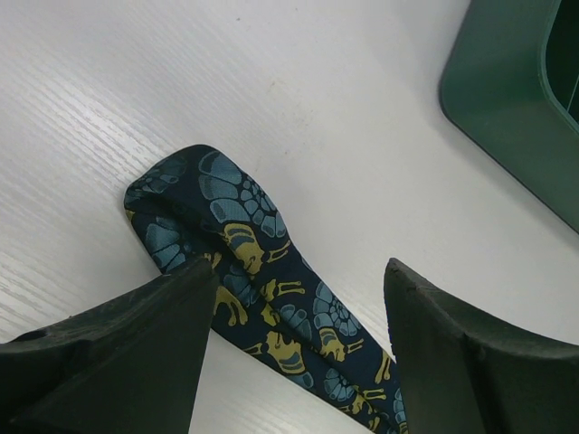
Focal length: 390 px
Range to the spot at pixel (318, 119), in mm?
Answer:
Close to 241 millimetres.
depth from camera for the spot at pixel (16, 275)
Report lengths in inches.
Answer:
Estimated at 6.9 inches.
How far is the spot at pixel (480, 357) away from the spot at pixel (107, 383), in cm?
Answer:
The distance is about 6.6 centimetres.
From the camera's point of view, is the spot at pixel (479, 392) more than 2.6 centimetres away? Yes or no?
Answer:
yes
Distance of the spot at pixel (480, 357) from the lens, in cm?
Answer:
Maybe 6.0 centimetres.
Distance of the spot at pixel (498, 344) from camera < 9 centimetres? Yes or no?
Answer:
yes
